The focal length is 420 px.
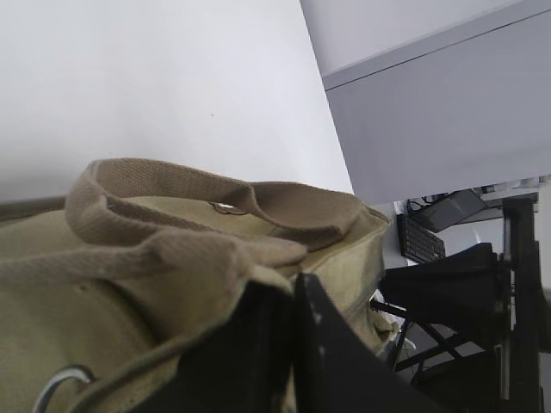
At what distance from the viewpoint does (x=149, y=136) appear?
0.263 metres

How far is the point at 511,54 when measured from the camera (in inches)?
38.80

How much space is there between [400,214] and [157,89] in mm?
1101

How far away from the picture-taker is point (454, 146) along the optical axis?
1098mm

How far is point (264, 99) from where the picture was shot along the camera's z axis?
39.4cm

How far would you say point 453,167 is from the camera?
44.03 inches

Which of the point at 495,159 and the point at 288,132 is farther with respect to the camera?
the point at 495,159

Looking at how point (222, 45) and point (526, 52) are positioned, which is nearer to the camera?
point (222, 45)

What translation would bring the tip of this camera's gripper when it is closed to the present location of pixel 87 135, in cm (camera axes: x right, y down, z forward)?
(-10.3, -6.6, 10.8)

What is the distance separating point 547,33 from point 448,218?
65.3cm

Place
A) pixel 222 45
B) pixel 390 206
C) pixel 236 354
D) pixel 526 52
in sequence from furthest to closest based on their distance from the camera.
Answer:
pixel 390 206 → pixel 526 52 → pixel 222 45 → pixel 236 354

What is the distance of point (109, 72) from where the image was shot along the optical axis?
0.816 ft

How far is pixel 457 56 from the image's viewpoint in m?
1.029

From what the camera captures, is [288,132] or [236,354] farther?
[288,132]

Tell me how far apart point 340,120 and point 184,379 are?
1.165 meters

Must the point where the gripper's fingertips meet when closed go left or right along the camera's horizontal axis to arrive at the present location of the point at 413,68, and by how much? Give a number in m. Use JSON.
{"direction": "right", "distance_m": 0.346}

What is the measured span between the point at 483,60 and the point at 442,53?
0.094 m

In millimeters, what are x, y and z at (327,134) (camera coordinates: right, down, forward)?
(61, -68, 498)

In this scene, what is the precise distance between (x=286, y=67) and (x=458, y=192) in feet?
3.474

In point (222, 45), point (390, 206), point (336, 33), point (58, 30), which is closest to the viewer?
point (58, 30)

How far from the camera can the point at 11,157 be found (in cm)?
19.2

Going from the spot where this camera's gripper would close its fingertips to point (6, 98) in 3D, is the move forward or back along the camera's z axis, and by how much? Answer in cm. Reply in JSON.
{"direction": "forward", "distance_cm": 7.6}

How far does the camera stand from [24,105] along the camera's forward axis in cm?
20.2

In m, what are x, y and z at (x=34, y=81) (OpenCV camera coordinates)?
(-0.118, -0.054, 0.209)

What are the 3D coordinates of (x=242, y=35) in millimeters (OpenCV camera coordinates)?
(-30, -142, 386)

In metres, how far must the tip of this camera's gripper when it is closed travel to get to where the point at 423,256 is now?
1.335

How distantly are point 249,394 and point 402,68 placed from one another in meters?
1.128
